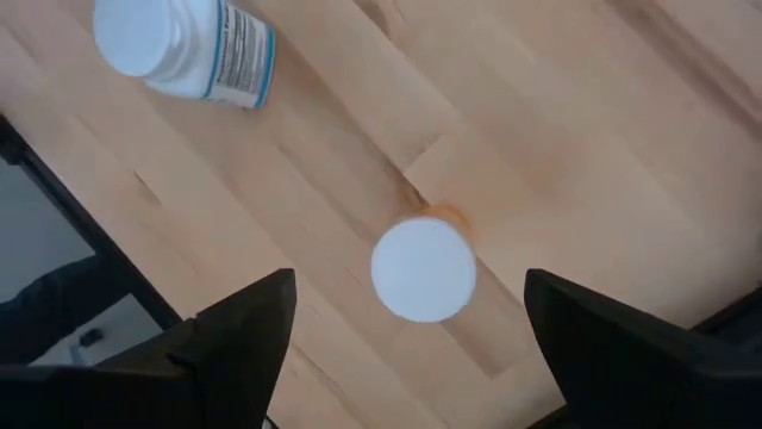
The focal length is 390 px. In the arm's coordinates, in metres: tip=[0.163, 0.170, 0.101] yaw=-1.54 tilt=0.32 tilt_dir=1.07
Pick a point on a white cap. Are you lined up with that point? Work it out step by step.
White cap: pixel (422, 260)
Where the gripper would land: (438, 237)
Offset right in the image ≈ -0.007 m
Offset up in the image ≈ -0.010 m
Image right, in the arm's axes = (cos(yaw), sin(yaw)) = (cos(-1.54), sin(-1.54)) = (0.031, -1.000)
Image up, in the arm's axes = (-sin(yaw), cos(yaw)) = (1.000, 0.031)
Move = offset right × image right + offset up × image up = -0.007 × (0.031, -1.000) + (-0.010) × (1.000, 0.031) = (-0.010, 0.007) m
New position = tip + move = (0.163, 0.170) + (-0.010, 0.007) = (0.153, 0.177) m
Distance to move = √((-0.010)² + 0.007²) = 0.012 m
Lined up (within 0.02 m)? 0.012 < 0.02, so yes
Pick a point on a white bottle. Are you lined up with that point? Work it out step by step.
White bottle: pixel (192, 45)
Where the gripper would land: (438, 237)
Offset right in the image ≈ -0.108 m
Offset up in the image ≈ 0.079 m
Image right, in the arm's axes = (cos(yaw), sin(yaw)) = (cos(-1.54), sin(-1.54)) = (0.031, -1.000)
Image up, in the arm's axes = (-sin(yaw), cos(yaw)) = (1.000, 0.031)
Move = offset right × image right + offset up × image up = -0.108 × (0.031, -1.000) + 0.079 × (1.000, 0.031) = (0.076, 0.110) m
New position = tip + move = (0.163, 0.170) + (0.076, 0.110) = (0.239, 0.280) m
Distance to move = √(0.076² + 0.110²) = 0.134 m
Lined up (within 0.02 m)? 0.134 ≥ 0.02, so no
